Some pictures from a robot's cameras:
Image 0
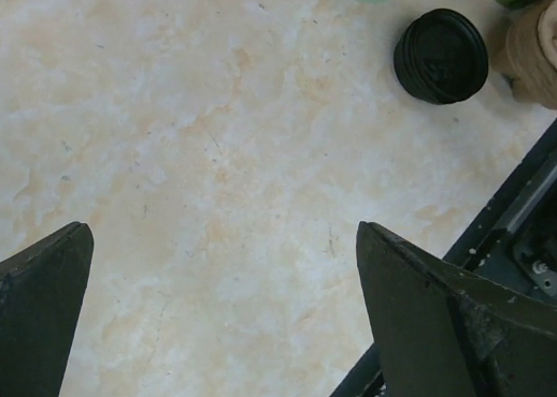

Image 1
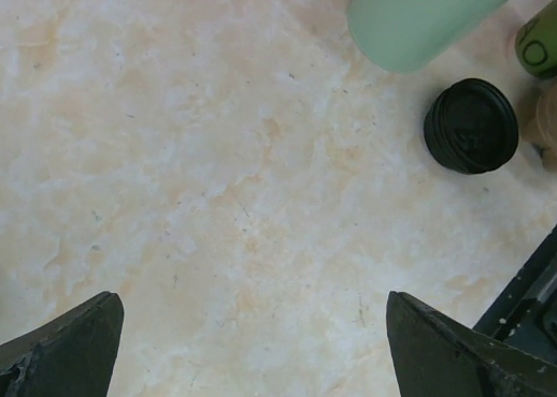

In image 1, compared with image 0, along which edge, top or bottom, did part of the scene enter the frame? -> Top
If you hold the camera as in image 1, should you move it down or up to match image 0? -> Down
